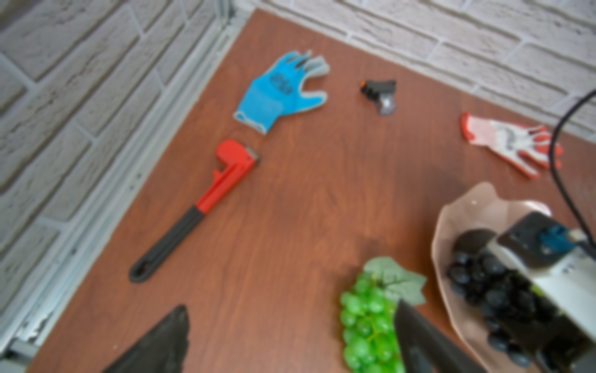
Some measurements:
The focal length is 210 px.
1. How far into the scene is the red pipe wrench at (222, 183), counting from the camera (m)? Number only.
0.31
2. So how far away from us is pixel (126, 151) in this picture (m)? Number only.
0.35
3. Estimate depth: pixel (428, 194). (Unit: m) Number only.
0.38
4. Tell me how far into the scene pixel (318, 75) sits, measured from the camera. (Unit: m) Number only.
0.43
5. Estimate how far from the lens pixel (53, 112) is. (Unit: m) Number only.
0.24
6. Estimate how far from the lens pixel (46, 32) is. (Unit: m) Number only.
0.21
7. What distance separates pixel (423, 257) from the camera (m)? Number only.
0.33
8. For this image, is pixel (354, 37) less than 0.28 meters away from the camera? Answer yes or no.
no
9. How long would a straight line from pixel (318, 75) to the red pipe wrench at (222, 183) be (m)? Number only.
0.29
